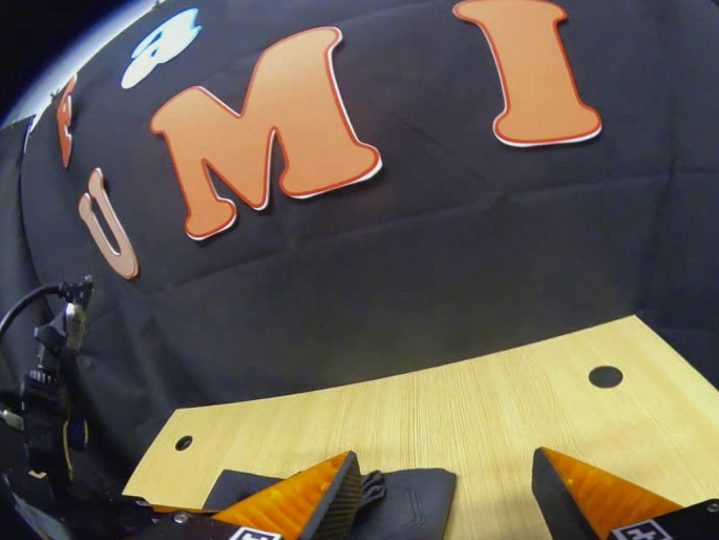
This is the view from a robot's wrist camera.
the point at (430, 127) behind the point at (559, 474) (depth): 0.313 m
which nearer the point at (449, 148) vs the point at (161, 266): the point at (449, 148)
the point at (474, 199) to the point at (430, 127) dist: 0.128 m
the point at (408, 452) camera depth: 0.399 m
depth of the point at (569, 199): 0.410 m
